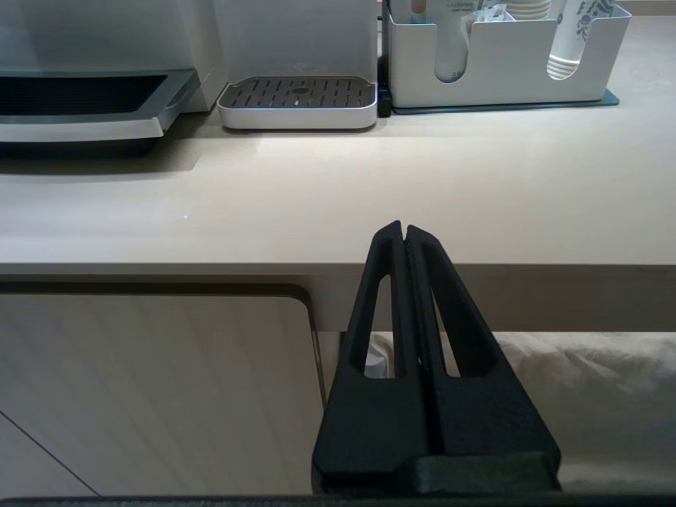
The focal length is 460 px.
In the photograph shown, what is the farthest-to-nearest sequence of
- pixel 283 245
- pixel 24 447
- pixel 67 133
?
pixel 24 447, pixel 67 133, pixel 283 245

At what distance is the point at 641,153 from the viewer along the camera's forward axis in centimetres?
48.7

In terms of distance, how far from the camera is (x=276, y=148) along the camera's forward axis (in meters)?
0.526

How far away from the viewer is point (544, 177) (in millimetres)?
461

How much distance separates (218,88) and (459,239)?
1.247ft

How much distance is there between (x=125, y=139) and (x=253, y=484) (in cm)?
54.0

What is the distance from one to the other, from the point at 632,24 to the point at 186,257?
2.910 feet

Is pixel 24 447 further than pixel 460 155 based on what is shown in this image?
Yes

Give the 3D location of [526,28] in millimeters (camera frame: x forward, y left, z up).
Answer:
(513, -214, 256)

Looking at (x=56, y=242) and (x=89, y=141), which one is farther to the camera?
(x=89, y=141)

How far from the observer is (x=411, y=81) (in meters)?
0.554

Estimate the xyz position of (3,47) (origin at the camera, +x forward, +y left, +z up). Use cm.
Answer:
(54.5, 37.8, 23.4)

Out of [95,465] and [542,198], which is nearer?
[542,198]

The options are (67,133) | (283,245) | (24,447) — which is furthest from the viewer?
(24,447)

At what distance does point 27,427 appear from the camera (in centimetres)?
61.9

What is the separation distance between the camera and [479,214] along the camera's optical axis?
42.1cm

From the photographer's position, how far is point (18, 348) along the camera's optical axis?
484mm

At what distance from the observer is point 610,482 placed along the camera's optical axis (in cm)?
70.8

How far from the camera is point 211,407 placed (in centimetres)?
54.6

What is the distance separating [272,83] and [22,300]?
0.366 m

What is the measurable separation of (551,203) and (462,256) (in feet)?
0.400

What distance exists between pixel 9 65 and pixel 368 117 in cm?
42.1

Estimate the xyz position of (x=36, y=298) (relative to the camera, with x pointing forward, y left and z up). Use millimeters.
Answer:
(425, 269, -41)
